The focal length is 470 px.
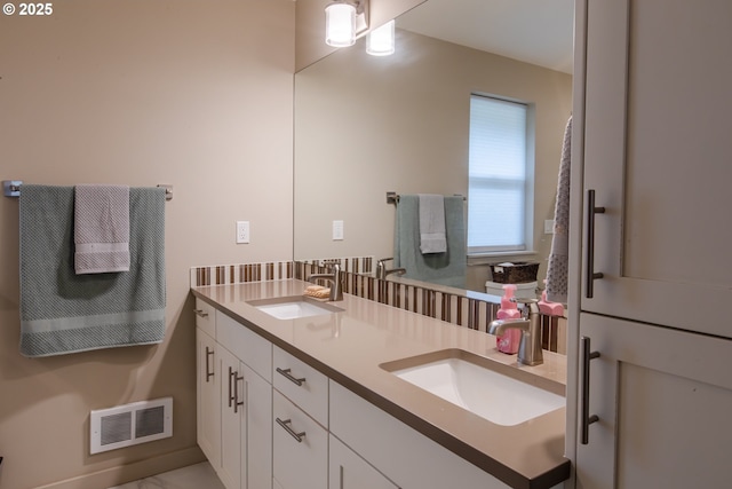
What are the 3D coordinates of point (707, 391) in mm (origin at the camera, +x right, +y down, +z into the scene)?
(420, 180, 577)

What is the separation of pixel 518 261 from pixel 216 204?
154 cm

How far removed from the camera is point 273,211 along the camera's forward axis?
2.53 m

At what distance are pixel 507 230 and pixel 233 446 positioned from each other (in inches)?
53.1

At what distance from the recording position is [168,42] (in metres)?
2.21

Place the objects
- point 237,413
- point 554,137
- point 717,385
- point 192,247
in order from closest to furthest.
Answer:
point 717,385, point 554,137, point 237,413, point 192,247

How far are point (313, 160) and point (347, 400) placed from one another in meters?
1.63

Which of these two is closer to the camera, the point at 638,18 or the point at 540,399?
the point at 638,18

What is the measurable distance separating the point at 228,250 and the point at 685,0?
215 centimetres

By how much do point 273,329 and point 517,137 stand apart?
98 cm

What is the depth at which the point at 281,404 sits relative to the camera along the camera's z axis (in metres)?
1.46

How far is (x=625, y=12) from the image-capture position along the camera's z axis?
65 centimetres

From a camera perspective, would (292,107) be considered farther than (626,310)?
Yes

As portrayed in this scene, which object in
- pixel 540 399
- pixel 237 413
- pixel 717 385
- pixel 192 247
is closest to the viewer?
pixel 717 385

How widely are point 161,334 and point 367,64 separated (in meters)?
1.56

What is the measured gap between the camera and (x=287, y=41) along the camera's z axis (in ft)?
8.32

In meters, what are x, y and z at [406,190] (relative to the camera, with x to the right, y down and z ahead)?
(0.17, -0.23, 1.99)

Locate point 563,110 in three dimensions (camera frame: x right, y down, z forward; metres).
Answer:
(0.55, -0.37, 1.30)

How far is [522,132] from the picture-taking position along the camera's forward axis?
1.44 metres

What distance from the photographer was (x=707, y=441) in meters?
0.57

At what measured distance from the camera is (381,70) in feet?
6.95

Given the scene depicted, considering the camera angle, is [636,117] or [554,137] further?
[554,137]

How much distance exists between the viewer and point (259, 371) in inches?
64.1
